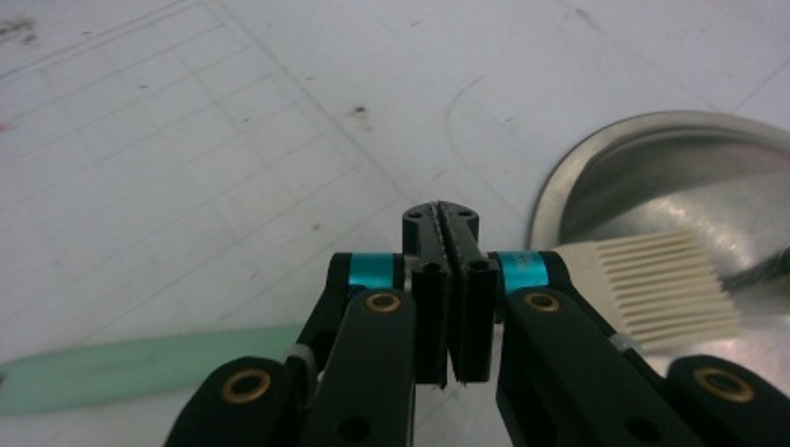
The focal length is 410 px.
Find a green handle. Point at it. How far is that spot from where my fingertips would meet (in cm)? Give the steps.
Where the fingertips would meet: pixel (426, 246), depth ≈ 11.2 cm
Green handle: pixel (56, 380), depth ≈ 11.2 cm
Forward = object depth - fingertip depth = 11.2 - 11.2 = 0.0 cm
Right of the fingertips ≈ -10.3 cm
Down from the fingertips ≈ 3.8 cm
Total distance = sqrt(forward^2 + right^2 + down^2) = sqrt(0.0^2 + (-10.3)^2 + 3.8^2) = 11.0 cm
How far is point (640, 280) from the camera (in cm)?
12.3
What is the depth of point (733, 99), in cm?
16.8
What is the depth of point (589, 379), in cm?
5.2
